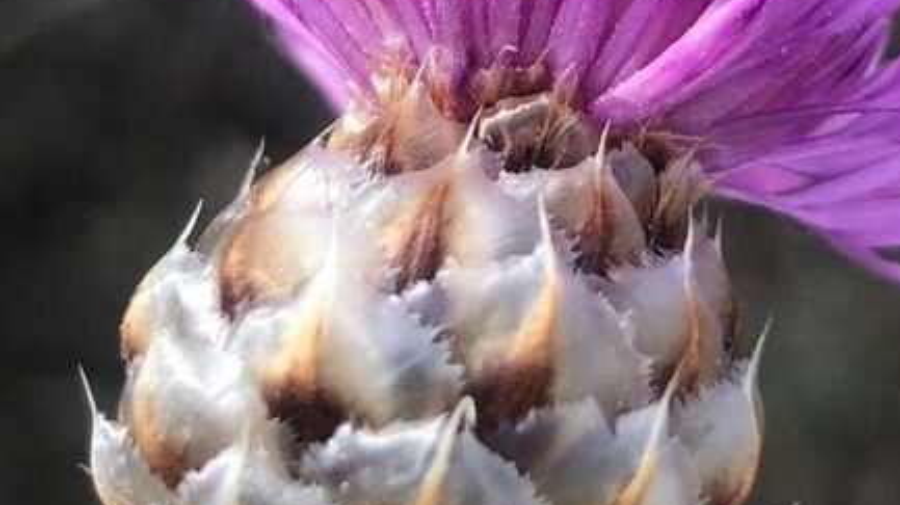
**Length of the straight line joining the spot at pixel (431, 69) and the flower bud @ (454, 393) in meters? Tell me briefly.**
About 0.008 m apart.

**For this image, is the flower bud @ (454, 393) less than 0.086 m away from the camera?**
yes

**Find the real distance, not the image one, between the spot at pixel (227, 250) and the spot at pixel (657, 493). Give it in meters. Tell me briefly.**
It's about 0.011 m.

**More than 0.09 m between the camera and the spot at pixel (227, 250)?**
no

